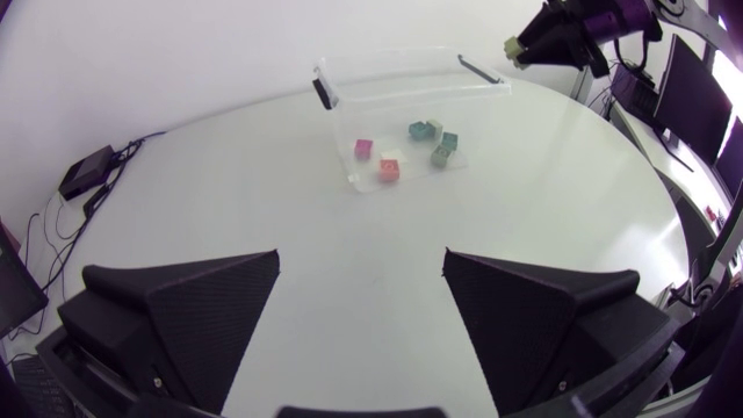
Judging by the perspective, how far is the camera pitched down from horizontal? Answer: 51 degrees
